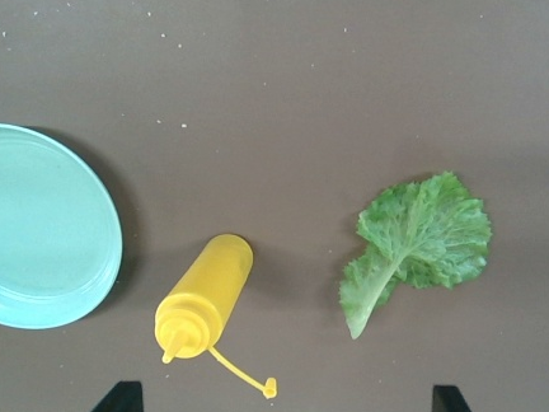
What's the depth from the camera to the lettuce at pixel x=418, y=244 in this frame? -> 17.2 inches
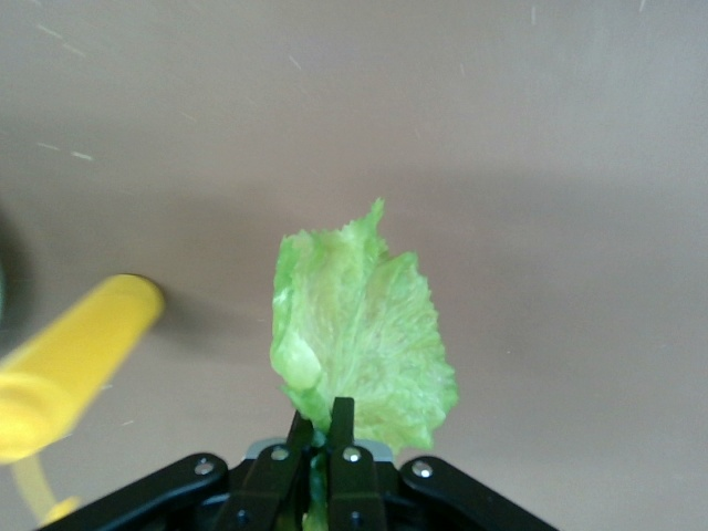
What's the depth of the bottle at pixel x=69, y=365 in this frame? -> 9.3 inches
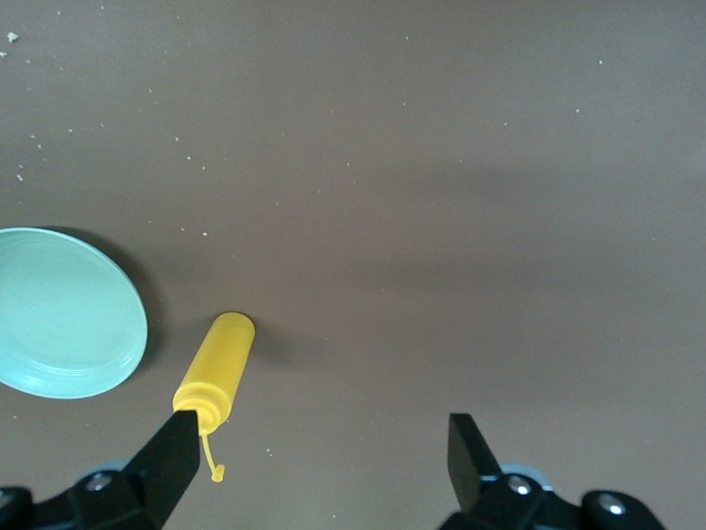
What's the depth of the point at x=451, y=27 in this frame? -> 15.2 inches
